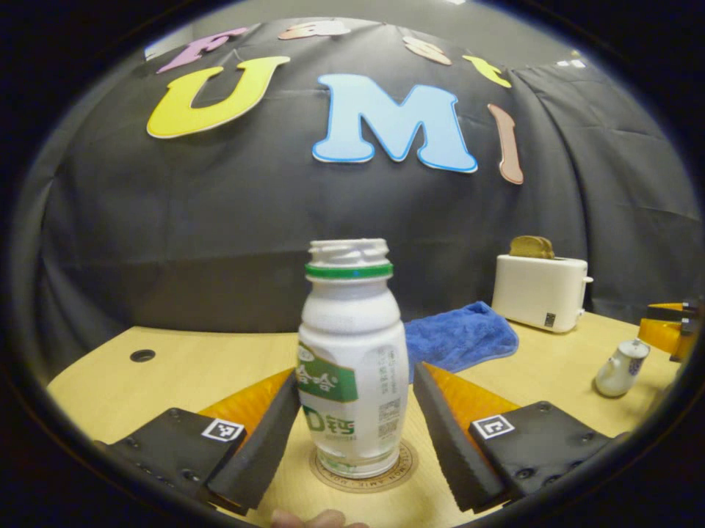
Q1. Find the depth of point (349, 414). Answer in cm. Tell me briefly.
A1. Point (349, 414) sits 9.3cm from the camera.

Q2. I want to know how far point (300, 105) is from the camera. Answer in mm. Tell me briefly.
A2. The range from the camera to point (300, 105) is 380mm.

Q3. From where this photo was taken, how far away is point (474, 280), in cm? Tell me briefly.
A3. The range from the camera to point (474, 280) is 53.1cm.

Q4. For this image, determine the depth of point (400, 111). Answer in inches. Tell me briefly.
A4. Point (400, 111) appears at a camera distance of 16.5in.

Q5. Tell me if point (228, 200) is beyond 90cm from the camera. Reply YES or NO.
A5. NO.

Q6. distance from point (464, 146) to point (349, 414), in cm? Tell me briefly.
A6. The distance separating point (464, 146) and point (349, 414) is roughly 61.8cm.

